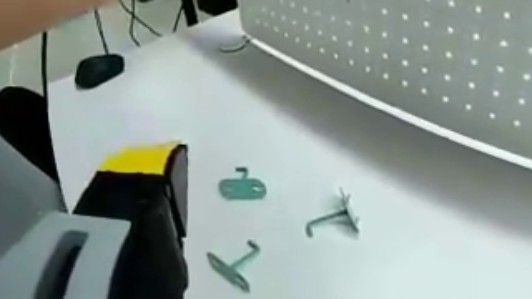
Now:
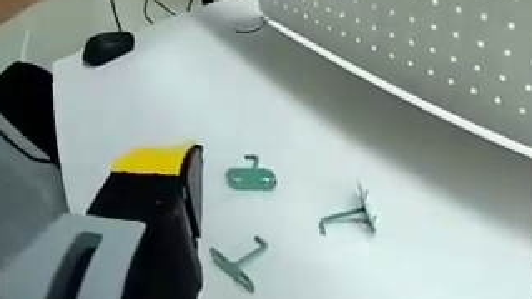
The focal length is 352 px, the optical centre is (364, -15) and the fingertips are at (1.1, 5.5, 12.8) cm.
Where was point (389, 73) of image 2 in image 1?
[366, 86]
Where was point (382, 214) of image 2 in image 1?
[364, 216]
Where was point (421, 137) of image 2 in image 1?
[399, 144]
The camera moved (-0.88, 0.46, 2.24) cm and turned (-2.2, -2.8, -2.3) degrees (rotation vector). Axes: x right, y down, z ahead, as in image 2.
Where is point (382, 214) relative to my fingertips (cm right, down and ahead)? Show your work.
Match in image 1: (364, 216)
Lens distortion: too large to triangulate
Depth ≈ 23.6 cm
Right of the camera ≈ 1.4 cm
Down from the camera ≈ 18.2 cm
Offset = (right, down, depth) - fingertips = (1.4, 18.2, 23.6) - (1.1, 5.5, 12.8) = (0.3, 12.7, 10.8) cm
Between the fingers? no
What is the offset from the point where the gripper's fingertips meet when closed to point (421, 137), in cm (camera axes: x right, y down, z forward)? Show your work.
Match in image 1: (399, 144)
Lens distortion: too large to triangulate
Depth ≈ 32.1 cm
Right of the camera ≈ 5.7 cm
Down from the camera ≈ 15.0 cm
Offset = (right, down, depth) - fingertips = (5.7, 15.0, 32.1) - (1.1, 5.5, 12.8) = (4.6, 9.5, 19.3) cm
Between the fingers? no
